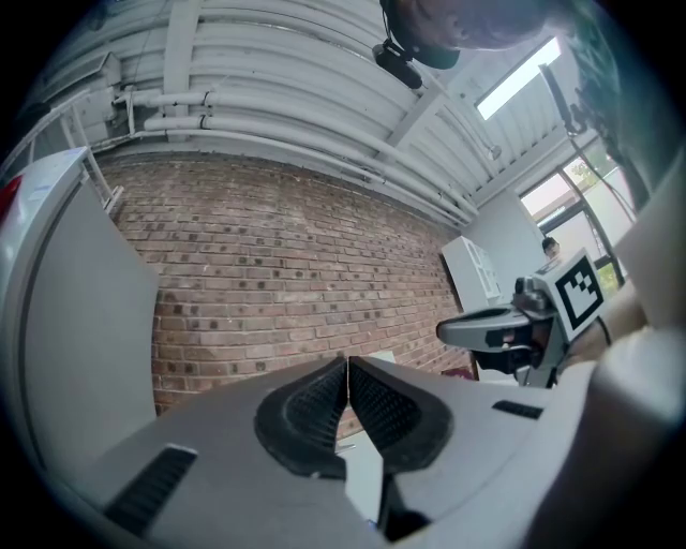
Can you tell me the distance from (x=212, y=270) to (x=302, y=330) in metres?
0.508

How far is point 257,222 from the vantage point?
0.822 meters

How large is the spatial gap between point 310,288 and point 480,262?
171.9 centimetres

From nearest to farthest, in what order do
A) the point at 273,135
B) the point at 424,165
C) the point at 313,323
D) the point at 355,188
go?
the point at 313,323, the point at 273,135, the point at 355,188, the point at 424,165

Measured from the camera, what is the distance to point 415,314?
1088mm

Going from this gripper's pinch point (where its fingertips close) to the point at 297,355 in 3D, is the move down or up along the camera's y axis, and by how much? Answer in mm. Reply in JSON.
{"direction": "down", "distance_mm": 299}

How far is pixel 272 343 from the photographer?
24.87 inches

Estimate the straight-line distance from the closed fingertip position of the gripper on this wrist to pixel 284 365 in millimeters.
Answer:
661

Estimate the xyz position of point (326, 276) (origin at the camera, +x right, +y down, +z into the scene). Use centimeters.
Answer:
(-10.7, 0.0, 88.8)

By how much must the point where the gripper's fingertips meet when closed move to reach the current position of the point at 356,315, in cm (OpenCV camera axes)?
(5.2, 16.7, 76.4)

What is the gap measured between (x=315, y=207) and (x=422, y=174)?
1.128 meters

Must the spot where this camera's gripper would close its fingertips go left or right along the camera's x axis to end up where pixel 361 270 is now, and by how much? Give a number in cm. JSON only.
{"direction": "right", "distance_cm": 9.5}

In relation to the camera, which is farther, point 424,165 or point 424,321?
point 424,165

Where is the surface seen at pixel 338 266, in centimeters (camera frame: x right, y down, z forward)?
(-4.4, -5.7, 95.4)

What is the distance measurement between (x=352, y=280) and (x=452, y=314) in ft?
3.524

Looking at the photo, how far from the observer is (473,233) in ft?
7.067

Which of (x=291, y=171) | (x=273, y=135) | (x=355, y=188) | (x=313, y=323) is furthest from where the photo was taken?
(x=355, y=188)

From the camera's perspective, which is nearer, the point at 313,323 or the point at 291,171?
the point at 313,323

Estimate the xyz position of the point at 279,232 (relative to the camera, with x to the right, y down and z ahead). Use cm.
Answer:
(-37.8, -25.1, 86.3)

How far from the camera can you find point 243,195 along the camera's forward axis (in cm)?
84.6

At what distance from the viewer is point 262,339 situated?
0.618 metres

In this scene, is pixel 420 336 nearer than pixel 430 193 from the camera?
Yes

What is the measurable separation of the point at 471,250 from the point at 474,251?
10.9 cm

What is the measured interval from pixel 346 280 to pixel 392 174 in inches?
44.84

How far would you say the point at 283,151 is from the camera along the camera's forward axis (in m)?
1.087

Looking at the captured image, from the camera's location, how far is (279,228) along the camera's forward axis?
86.9 centimetres

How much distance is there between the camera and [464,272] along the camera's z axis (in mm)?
1335
